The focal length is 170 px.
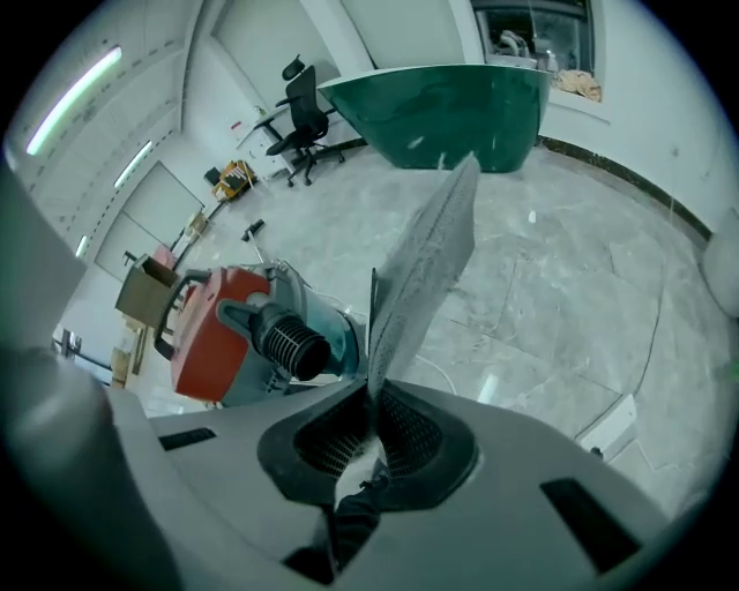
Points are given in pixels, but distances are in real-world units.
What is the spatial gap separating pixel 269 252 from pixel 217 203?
5.110 m

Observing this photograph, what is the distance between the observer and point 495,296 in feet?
1.486

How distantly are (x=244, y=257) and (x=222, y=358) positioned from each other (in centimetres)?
140.3

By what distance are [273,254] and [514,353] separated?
1271 millimetres

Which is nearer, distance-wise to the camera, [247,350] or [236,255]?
[247,350]

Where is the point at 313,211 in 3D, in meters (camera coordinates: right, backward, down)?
(-0.377, -1.094, -0.577)

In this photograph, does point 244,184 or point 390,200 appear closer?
point 390,200

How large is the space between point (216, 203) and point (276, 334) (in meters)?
6.201

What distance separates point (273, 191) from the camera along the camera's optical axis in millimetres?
1886

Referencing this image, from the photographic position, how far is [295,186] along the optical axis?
158.0 centimetres

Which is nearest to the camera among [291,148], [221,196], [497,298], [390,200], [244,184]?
[497,298]

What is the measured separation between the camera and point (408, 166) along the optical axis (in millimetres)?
912

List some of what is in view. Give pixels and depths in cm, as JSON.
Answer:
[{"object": "black ribbed port", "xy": [289, 341], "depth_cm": 15.4}]

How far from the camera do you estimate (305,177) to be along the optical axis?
1.372 m

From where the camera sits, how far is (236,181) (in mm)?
2692

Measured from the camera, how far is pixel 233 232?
5.775ft

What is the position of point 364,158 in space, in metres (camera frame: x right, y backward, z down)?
(-0.039, -1.273, -1.183)

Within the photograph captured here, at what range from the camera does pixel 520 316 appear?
400 millimetres
